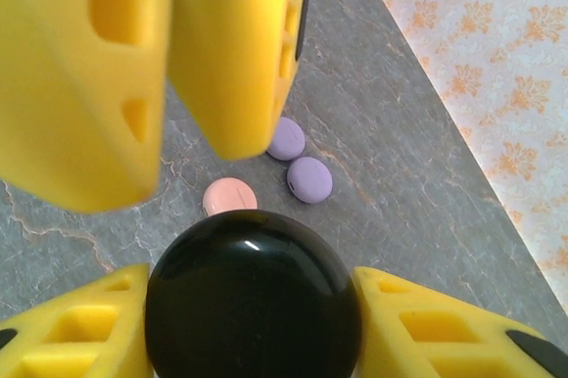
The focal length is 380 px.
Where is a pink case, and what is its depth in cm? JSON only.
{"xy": [229, 197], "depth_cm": 33.5}
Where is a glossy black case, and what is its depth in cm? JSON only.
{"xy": [253, 305], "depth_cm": 7.8}
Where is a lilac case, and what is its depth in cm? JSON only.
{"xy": [285, 139], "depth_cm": 39.7}
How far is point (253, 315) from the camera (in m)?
0.078
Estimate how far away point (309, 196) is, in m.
0.379
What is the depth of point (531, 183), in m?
0.532
